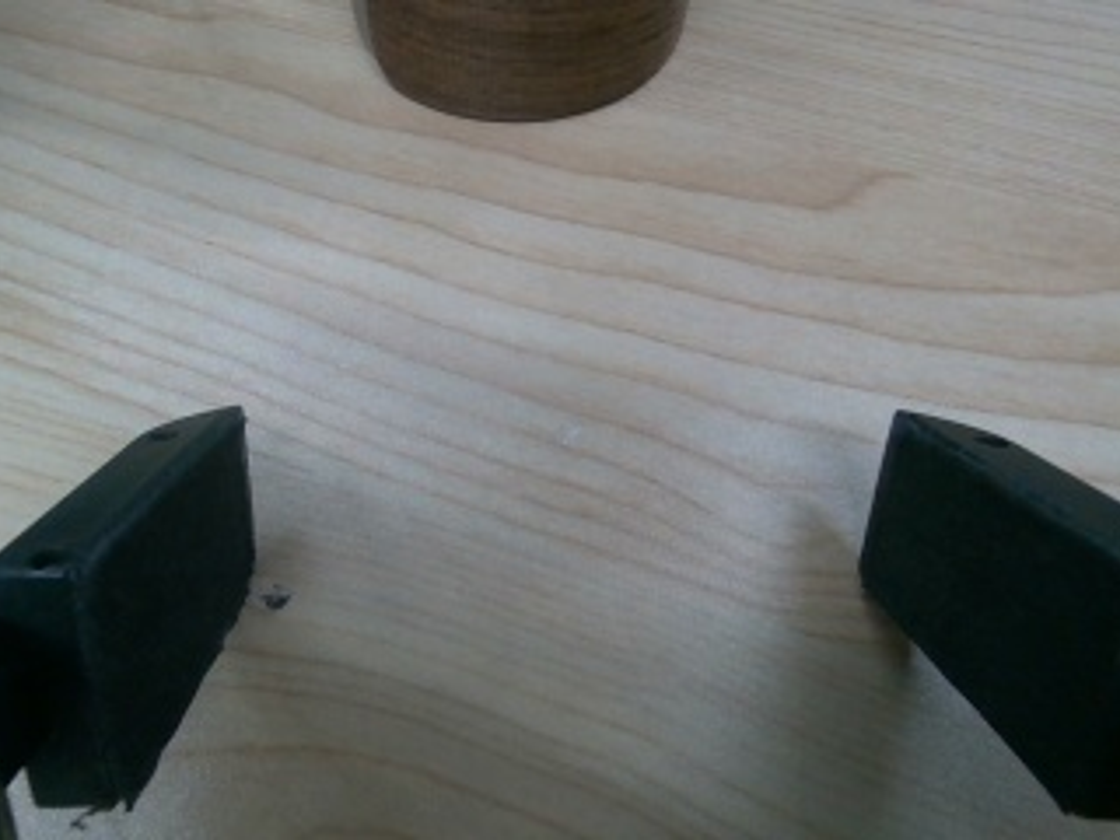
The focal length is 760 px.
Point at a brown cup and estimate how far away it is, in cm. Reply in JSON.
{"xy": [491, 61], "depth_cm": 12.8}
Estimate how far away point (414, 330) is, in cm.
11.9
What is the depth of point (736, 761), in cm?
9.0
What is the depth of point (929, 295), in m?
0.12
